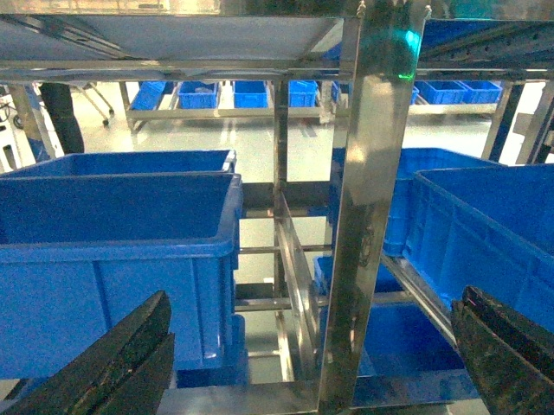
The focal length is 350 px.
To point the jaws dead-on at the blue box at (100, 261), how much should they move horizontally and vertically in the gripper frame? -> Shift 19.5 centimeters to the left and 15.1 centimeters down.
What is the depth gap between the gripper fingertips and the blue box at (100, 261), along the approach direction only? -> The blue box at (100, 261) is 20.9 centimeters ahead.
